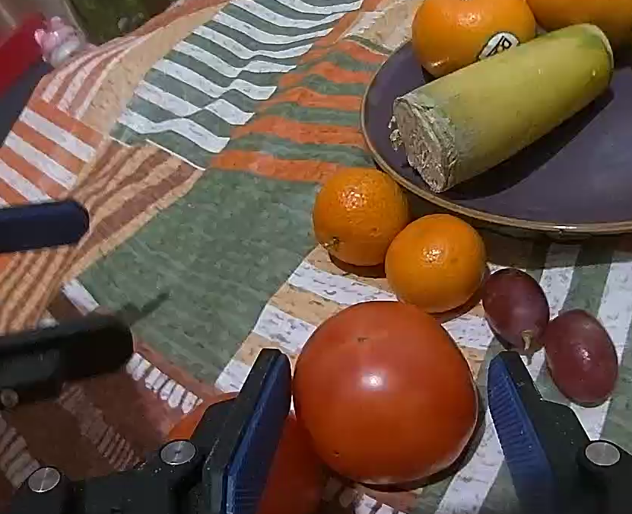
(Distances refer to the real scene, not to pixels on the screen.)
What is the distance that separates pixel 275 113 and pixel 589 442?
0.776ft

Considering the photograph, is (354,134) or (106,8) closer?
(354,134)

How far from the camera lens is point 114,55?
13.42 inches

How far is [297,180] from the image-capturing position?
0.223 meters

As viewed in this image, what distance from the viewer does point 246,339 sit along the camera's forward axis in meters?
0.175

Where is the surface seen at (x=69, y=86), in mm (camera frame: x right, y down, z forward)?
(-211, -138, 336)

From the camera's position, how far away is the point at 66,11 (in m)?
1.382

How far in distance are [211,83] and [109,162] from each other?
0.312 ft

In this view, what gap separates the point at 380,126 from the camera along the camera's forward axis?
0.673ft

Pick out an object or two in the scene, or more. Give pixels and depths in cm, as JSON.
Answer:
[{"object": "dark plate", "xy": [628, 170], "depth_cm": 15.0}]

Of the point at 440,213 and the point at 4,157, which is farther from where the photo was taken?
the point at 4,157

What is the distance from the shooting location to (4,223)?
0.145 m

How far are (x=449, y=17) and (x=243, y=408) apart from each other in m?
0.190

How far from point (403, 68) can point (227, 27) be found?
0.197 m

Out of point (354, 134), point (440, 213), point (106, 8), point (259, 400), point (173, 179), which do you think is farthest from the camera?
point (106, 8)

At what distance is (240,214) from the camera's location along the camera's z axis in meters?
0.225

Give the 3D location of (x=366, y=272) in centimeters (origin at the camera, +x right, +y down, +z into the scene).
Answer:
(1.9, 0.6, 18.0)

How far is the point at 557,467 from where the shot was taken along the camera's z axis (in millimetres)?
69
